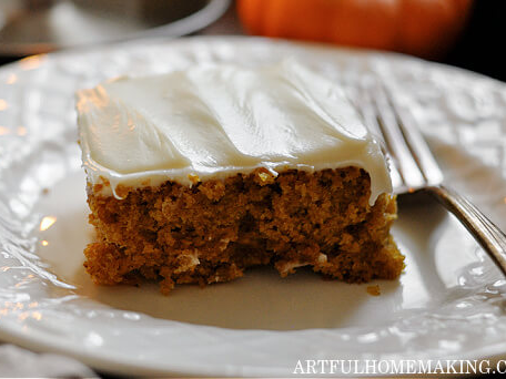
**Question:** Is the gap between the camera and the pumpkin bar slice smaller than 500 mm? Return a boolean.
**Answer:** true

**Question:** How far does the point at 42,55 sit from the point at 138,237? [millimeters]
**Answer:** 95 mm

**Question:** What's the distance from my viewpoint to the point at 144,218? [millimeters]
**Answer:** 252 mm

**Question:** Tell me the distance from the viewpoint to the point at 20,170. [millimeters]
**Answer:** 289 mm

**Question:** How far off is the point at 20,170 from the pumpkin bar slice at 232,178? [millimeters]
**Answer:** 64 mm

